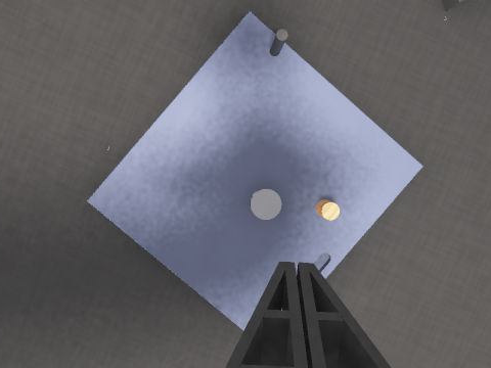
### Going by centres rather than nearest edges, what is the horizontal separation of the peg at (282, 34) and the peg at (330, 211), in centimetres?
11

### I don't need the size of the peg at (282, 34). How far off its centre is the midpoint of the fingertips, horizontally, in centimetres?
10

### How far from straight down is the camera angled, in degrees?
4

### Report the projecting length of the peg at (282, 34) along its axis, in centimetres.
4

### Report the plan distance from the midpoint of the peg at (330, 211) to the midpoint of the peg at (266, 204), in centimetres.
4

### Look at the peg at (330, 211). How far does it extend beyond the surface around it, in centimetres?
2

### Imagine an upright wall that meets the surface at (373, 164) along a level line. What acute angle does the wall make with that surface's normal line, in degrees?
0

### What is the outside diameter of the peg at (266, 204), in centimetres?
2

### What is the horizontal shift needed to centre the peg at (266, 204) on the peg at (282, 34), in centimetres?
10

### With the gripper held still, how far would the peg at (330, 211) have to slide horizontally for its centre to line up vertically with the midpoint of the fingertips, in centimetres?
6

